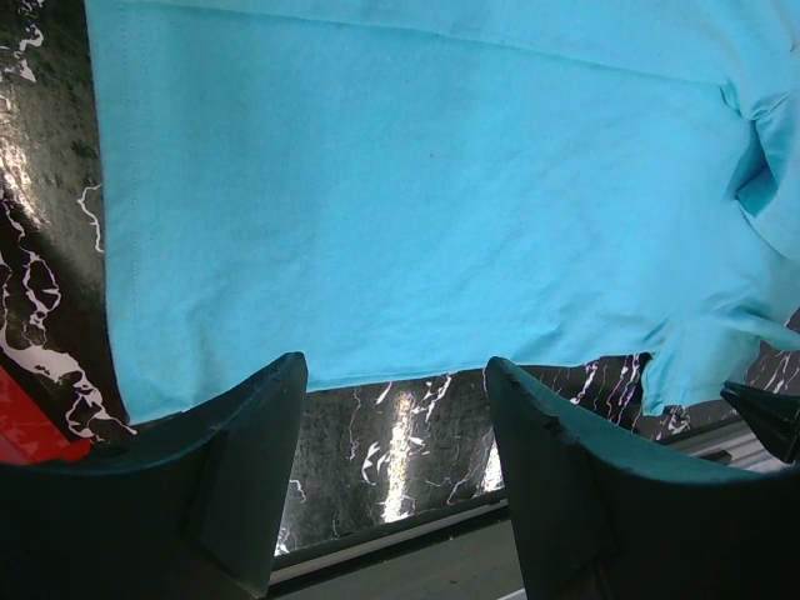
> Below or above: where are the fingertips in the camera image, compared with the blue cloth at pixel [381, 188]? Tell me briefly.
In the camera image, the fingertips are below the blue cloth at pixel [381, 188].
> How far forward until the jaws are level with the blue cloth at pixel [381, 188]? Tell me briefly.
Estimated 0.120m.
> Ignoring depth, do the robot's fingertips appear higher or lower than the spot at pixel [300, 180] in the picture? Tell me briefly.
The robot's fingertips are lower in the picture.
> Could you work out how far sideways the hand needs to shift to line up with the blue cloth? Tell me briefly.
Close to 0.009m to the left.
